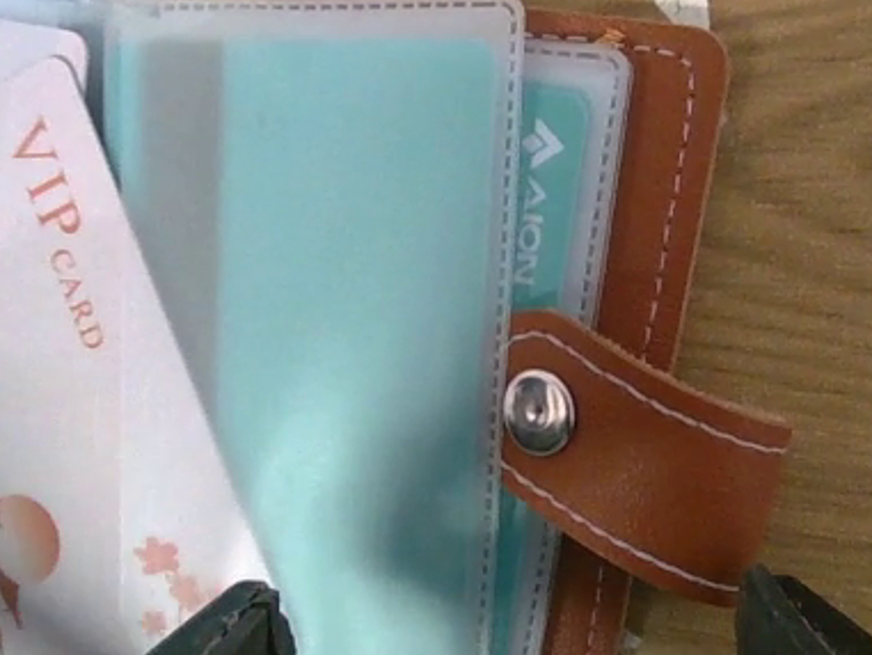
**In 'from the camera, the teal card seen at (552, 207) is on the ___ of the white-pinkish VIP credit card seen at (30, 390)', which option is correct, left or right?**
right

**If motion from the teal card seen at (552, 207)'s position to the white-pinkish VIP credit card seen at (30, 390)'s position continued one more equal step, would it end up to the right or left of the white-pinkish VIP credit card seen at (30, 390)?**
left

